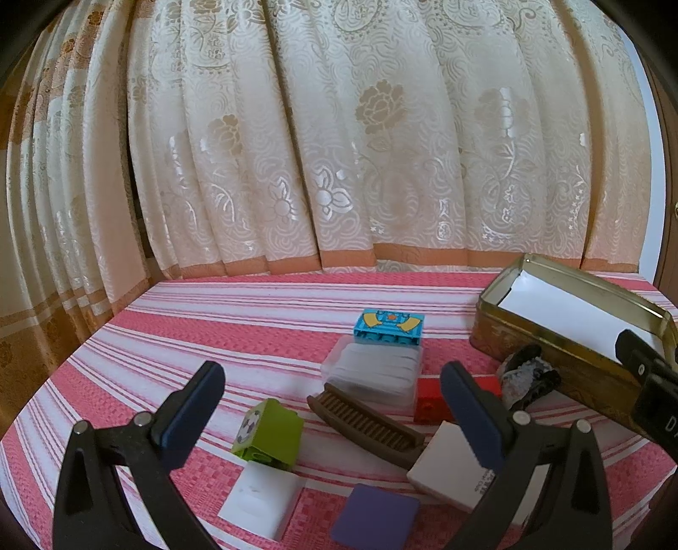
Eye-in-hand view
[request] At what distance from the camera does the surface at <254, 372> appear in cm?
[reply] 23.7
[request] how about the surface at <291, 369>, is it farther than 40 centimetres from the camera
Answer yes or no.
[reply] no
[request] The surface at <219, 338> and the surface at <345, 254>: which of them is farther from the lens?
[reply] surface at <345, 254>
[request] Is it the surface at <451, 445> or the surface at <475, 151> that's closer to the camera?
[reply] surface at <451, 445>
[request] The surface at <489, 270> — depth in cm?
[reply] 37.8
